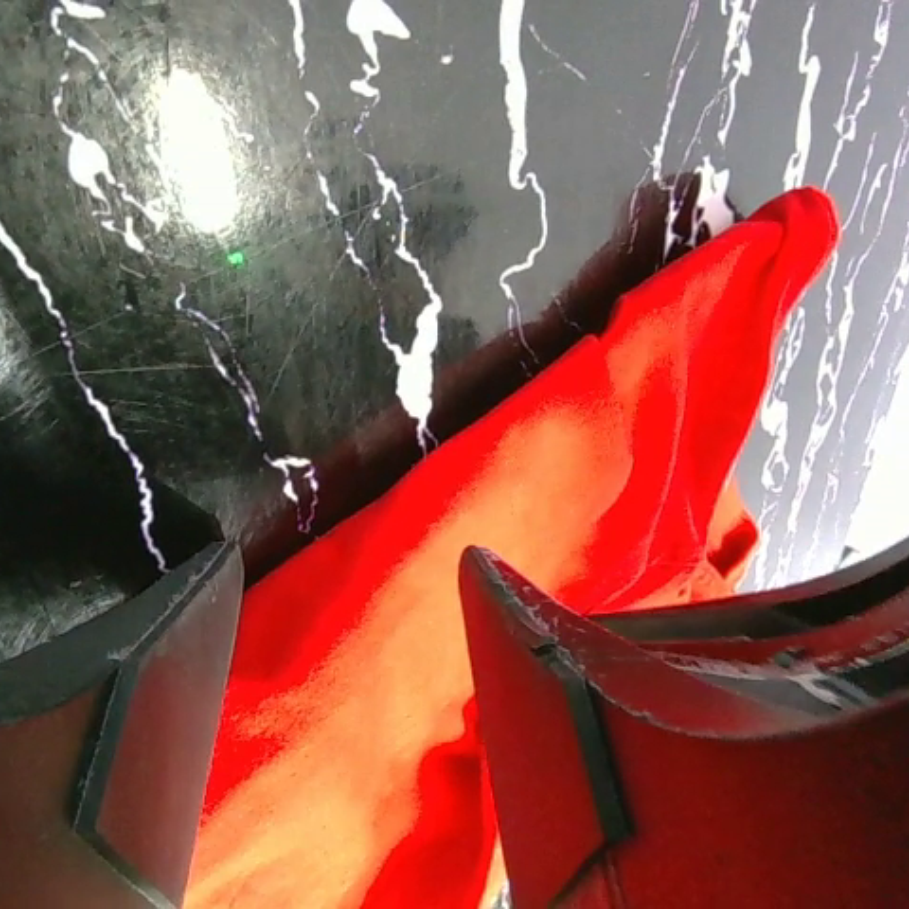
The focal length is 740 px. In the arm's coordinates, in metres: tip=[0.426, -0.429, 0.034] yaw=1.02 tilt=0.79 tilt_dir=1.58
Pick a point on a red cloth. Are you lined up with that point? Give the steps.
Red cloth: at (347, 794)
Where the gripper would land if lowered vertically: (293, 523)
Gap right in the image ≈ -0.002 m
Gap up in the image ≈ -0.065 m
Image right, in the arm's axes = (cos(yaw), sin(yaw)) = (cos(1.02), sin(1.02)) = (0.523, 0.852)
Image up, in the arm's axes = (-sin(yaw), cos(yaw)) = (-0.852, 0.523)
Move = gap right × image right + gap up × image up = -0.002 × (0.523, 0.852) + (-0.065) × (-0.852, 0.523) = (0.054, -0.036) m
Goal = tip + move = (0.426, -0.429) + (0.054, -0.036) = (0.480, -0.465) m
Length of the move = √(0.054² + (-0.036)²) = 0.065 m
Lined up (within 0.02 m)? 0.065 ≥ 0.02, so no
